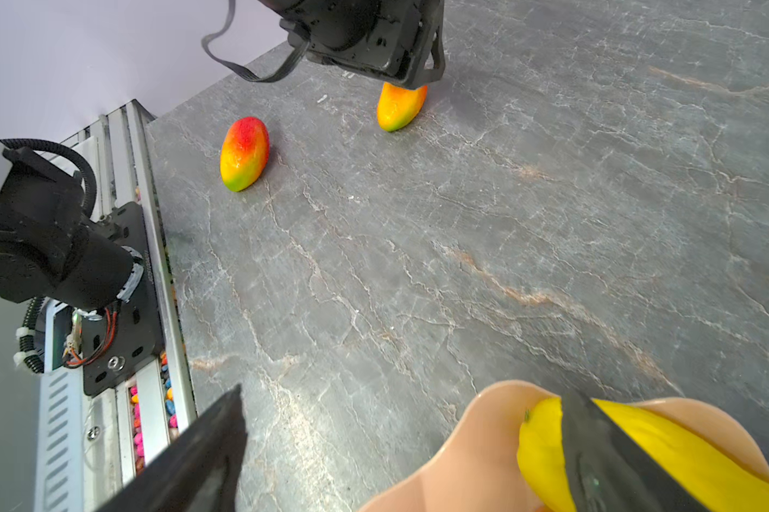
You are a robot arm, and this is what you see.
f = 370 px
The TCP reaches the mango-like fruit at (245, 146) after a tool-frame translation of 6.4 inches left, 1.5 inches down and 12.6 inches forward.
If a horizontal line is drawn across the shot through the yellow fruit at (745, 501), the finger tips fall above it.
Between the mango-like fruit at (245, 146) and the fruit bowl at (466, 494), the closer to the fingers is the fruit bowl.
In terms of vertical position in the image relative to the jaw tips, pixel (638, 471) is further down.
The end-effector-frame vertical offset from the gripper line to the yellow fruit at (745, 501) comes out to 2.7 inches down.
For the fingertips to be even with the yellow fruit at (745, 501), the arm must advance 0.5 inches.
